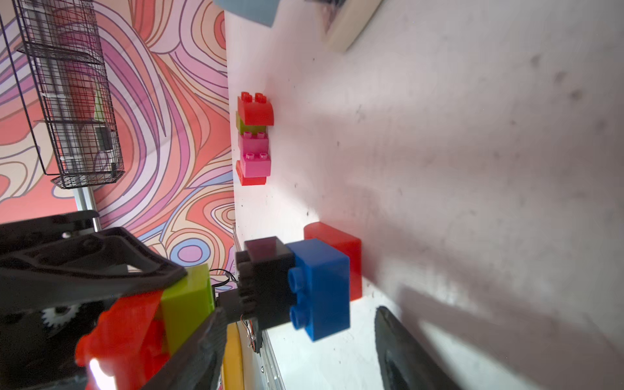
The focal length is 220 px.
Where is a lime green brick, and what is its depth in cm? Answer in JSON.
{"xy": [187, 302], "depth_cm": 10.1}
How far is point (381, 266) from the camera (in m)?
0.108
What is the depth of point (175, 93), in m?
0.608
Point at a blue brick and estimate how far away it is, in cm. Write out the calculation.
Location: (319, 274)
Edge pixels: (292, 291), (349, 288)
Size in the image = √((349 - 292)² + (291 - 288)²) = 57 px
Actual size ≈ 2.5 cm
Distance from the camera = focal length · actual size / size in the image = 220 · 2.5 / 57 = 9.6 cm
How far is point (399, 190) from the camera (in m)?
0.092
